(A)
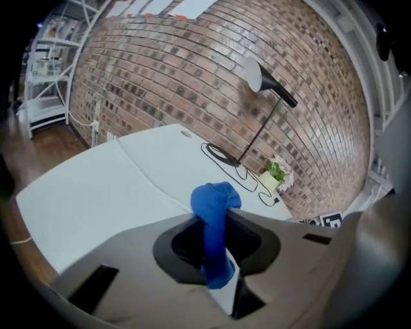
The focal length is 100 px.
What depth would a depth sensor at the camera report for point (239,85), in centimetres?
~41.9cm
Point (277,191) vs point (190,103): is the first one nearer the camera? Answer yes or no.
no
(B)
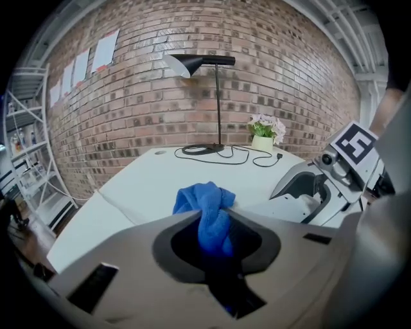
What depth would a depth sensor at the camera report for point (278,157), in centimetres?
~39.1cm
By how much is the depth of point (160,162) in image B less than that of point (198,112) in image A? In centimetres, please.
14.5cm
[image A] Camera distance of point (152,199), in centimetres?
~12.7cm
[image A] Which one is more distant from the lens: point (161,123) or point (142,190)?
point (161,123)
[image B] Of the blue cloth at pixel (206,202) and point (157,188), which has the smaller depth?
the blue cloth at pixel (206,202)
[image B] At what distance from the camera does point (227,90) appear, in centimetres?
~45.7cm
